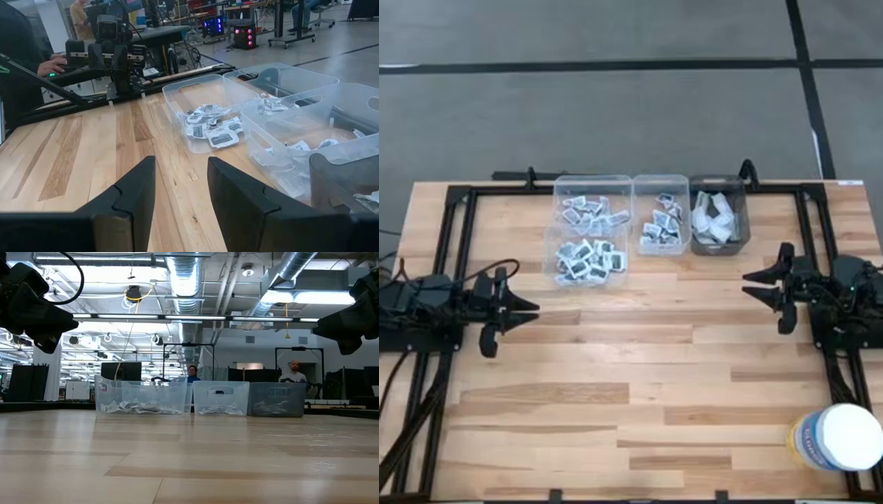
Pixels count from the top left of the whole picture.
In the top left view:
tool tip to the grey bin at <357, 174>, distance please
250 millimetres
